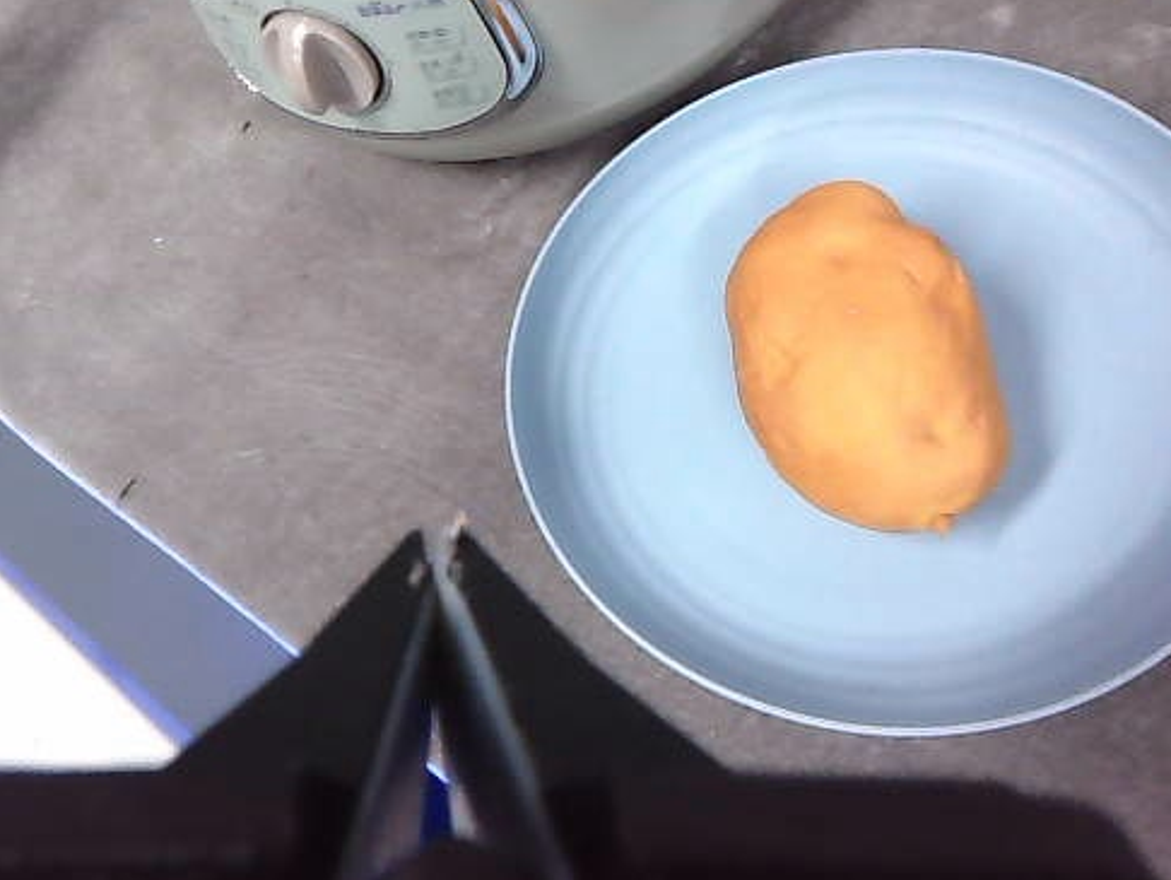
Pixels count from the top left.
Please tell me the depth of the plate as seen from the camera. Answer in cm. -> Roughly 33.0 centimetres from the viewpoint.
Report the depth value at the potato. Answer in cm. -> About 26.0 centimetres from the camera.
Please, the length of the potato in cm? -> About 9.1 centimetres.
